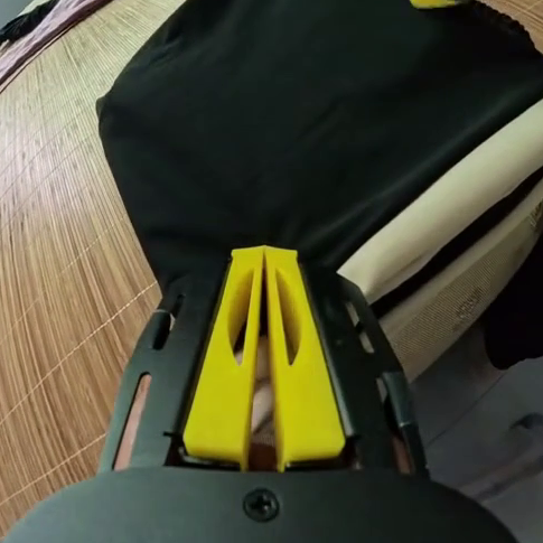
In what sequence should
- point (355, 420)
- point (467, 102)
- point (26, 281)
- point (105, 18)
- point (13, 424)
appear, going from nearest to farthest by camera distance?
point (355, 420) < point (467, 102) < point (13, 424) < point (26, 281) < point (105, 18)

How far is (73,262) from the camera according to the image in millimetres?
222

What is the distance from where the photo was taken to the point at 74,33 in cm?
40.3

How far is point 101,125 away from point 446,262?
0.28 m

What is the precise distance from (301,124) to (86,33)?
495mm

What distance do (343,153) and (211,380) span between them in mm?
139

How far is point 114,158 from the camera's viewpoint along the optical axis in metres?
0.23

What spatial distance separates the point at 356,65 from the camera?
177 mm

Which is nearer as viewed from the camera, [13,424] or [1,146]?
[13,424]

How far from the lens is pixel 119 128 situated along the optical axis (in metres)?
0.23

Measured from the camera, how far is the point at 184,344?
82 mm

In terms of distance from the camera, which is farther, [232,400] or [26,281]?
[26,281]

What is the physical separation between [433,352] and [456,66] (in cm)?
18.7

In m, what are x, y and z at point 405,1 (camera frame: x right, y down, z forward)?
(0.102, -0.198, 0.169)

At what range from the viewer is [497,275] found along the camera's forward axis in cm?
18.4

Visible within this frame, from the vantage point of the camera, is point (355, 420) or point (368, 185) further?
point (368, 185)

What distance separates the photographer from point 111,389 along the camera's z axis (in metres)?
0.18

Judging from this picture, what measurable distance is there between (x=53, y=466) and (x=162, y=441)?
212 mm

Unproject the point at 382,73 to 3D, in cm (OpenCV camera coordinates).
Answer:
(7.0, -12.2, 16.7)

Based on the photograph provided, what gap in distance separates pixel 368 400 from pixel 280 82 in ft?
0.69

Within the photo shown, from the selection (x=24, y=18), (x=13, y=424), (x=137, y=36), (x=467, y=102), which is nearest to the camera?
(x=467, y=102)

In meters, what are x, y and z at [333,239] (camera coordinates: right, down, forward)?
(0.030, -0.016, 0.151)

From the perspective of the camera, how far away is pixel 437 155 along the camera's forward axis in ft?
0.47
